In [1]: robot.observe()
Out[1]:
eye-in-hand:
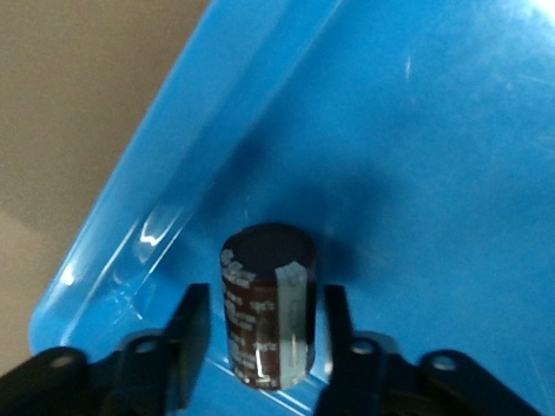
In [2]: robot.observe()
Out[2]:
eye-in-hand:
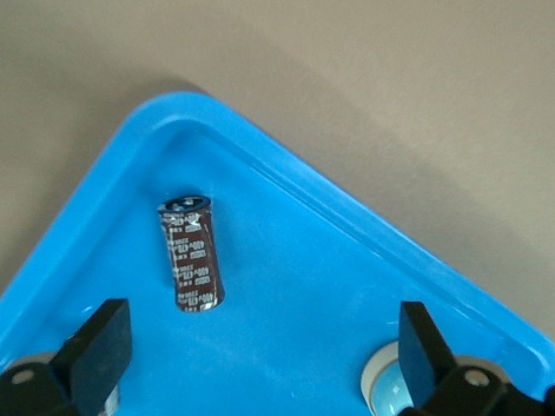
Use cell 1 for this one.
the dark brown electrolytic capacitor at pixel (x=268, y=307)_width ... 26 mm
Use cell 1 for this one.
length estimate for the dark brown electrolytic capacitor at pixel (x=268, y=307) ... 49 mm
